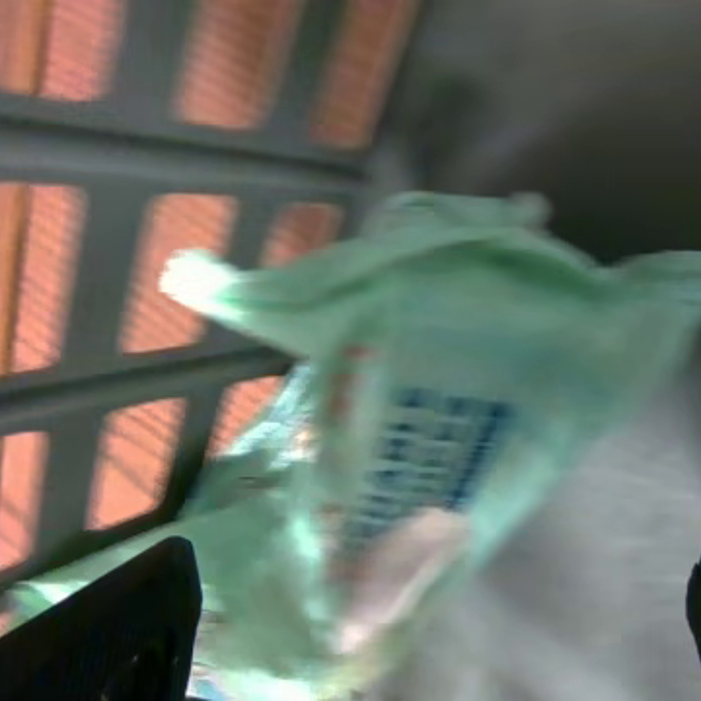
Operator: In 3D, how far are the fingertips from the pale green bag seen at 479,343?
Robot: I estimate 1.5in.
